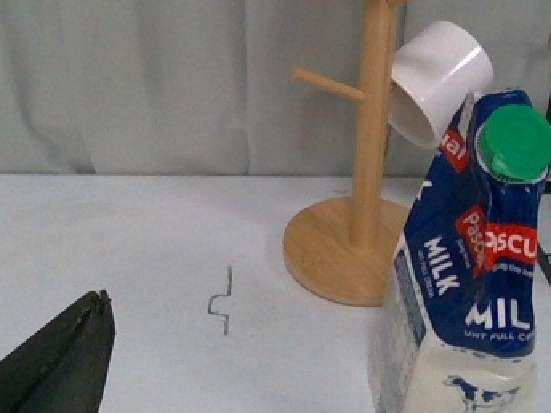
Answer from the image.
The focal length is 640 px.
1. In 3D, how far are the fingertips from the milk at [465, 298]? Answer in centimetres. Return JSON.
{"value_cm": 19.1}
